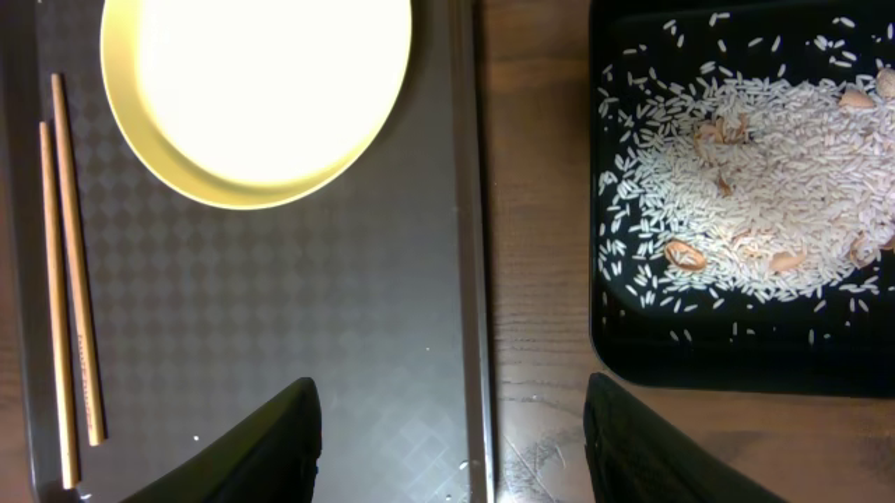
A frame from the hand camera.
> how much distance between gripper fingers and the yellow plate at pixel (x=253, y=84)
In meters, please. Format: JSON
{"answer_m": 0.239}
> What's the forward offset of the black tray at pixel (x=769, y=361) from the fingertips along the tool axis? In meters, please. Format: JSON
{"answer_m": 0.105}
> Please say if the black tray at pixel (x=769, y=361) is on the left or right of the tool. Format: JSON
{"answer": "right"}
